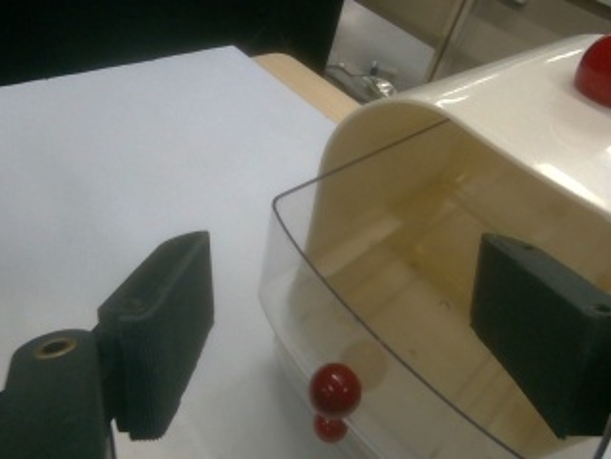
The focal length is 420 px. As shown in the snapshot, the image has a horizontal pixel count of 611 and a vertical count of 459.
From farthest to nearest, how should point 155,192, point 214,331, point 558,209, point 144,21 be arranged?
point 144,21 > point 155,192 > point 214,331 > point 558,209

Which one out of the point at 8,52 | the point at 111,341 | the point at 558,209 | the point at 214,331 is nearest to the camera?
the point at 111,341

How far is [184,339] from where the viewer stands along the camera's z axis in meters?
0.080

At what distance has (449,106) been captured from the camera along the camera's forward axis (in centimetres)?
11.9

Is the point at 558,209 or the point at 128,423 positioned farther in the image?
the point at 558,209

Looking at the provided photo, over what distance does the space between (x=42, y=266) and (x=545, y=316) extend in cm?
32.0

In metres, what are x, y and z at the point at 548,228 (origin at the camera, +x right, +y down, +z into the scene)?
(0.155, -0.001, 0.263)

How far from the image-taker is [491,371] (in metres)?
0.287

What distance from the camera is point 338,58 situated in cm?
213.7

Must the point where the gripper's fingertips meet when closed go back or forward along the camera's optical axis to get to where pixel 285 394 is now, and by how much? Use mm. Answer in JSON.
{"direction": "forward", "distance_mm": 156}

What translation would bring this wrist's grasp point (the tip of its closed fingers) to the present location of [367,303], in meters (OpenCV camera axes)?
(0.037, 0.048, 0.194)

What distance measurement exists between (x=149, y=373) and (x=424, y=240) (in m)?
0.292

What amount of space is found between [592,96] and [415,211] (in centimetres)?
14.1

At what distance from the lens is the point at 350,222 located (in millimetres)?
213

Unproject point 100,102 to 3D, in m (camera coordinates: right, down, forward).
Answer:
(-0.217, -0.135, 0.437)

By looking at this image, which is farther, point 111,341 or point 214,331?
point 214,331

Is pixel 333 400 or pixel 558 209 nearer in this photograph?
pixel 333 400

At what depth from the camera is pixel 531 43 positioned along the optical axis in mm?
1383

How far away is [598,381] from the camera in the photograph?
0.224ft

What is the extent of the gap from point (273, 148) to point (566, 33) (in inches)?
52.18

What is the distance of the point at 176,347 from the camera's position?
0.247 ft

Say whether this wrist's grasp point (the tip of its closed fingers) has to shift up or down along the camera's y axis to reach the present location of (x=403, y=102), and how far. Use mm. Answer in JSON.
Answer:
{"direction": "up", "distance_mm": 45}

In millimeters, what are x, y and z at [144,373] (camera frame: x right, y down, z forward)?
(-26, 23, 67)

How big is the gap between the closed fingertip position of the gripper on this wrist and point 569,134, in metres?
0.077

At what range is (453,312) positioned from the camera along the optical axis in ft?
1.038

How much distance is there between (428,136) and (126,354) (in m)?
0.185

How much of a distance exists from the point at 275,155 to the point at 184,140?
0.095 m
